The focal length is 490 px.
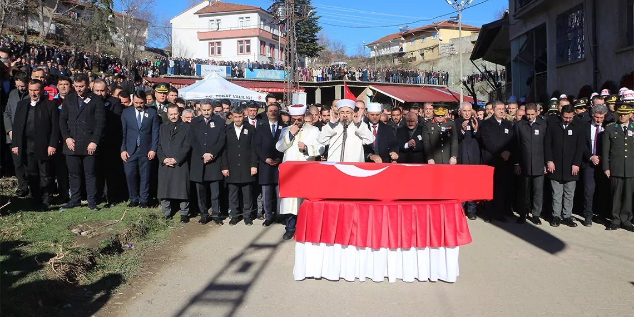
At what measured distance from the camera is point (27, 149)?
806cm

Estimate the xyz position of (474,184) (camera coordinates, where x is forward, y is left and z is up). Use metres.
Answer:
(5.36, -1.72, -0.29)

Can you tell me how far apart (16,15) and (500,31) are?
32.8 meters

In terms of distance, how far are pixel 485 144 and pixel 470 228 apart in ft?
5.86

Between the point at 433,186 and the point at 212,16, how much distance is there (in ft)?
241

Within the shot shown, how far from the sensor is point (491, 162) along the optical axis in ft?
29.5

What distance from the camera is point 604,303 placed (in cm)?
466

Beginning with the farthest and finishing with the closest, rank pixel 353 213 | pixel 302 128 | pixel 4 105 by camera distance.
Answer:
1. pixel 4 105
2. pixel 302 128
3. pixel 353 213

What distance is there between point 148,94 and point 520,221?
7.42m

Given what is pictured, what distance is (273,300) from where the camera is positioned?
15.7 ft

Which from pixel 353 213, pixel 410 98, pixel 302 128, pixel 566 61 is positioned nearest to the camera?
pixel 353 213

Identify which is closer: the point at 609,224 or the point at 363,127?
the point at 363,127

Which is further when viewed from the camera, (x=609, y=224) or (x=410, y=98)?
(x=410, y=98)

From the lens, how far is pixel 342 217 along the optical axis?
536cm

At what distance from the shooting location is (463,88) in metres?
51.3

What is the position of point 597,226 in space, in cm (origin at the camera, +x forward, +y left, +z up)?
(812, -466, -113)

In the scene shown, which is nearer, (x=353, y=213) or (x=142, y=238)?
(x=353, y=213)

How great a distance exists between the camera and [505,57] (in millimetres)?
27266

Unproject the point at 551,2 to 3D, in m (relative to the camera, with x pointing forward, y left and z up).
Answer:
(16.61, -7.98, 5.30)

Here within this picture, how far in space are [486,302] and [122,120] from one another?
6.58 meters

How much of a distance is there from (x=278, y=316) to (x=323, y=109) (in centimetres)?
682

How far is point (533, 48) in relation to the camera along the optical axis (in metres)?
19.0

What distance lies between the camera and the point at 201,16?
7400 cm
